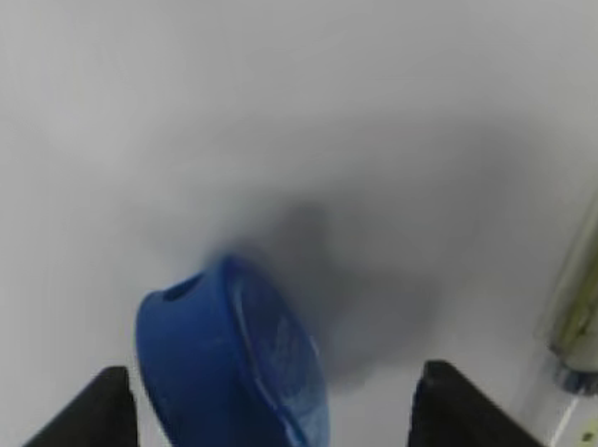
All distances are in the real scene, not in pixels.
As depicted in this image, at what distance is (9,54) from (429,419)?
0.091 metres

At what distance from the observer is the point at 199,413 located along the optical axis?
0.105 m

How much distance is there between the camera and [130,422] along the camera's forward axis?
0.110 m

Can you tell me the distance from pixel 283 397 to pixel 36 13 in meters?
0.075

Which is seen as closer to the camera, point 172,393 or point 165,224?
point 172,393

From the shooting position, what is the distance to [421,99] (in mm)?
121

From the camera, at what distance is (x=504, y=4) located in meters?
0.115

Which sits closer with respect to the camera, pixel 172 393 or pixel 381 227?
pixel 172 393

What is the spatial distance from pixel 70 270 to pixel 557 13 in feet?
0.320

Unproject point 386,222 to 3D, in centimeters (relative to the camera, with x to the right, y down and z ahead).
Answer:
(1.6, 0.0, 12.9)

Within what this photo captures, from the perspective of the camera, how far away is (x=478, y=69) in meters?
0.119

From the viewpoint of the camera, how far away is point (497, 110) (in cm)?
12.1

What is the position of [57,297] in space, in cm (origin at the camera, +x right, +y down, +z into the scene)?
(-4.7, 1.5, 13.7)

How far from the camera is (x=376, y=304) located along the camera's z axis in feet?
0.444

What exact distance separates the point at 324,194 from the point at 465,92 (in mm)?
30

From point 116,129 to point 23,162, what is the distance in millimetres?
19

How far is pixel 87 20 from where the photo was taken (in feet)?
0.384

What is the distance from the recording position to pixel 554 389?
0.134 metres

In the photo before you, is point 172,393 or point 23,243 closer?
point 172,393

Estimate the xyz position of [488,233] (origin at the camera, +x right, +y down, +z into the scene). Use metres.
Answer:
(0.035, 0.002, 0.129)

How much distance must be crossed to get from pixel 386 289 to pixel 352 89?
0.127 feet
